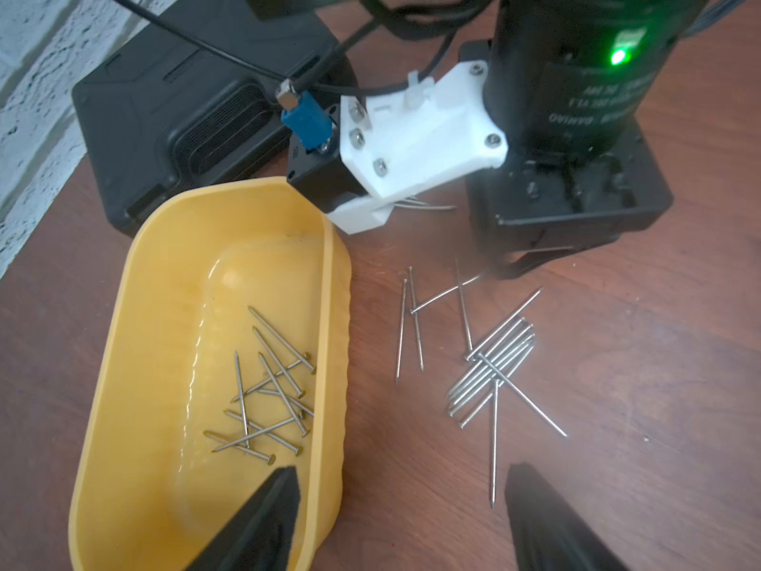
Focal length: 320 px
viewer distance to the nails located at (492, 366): 219 millimetres.
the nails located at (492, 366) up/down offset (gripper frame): 53 millimetres down.
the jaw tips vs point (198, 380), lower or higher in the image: Lower.
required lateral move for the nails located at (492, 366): Right.
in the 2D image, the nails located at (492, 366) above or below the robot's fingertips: Above.
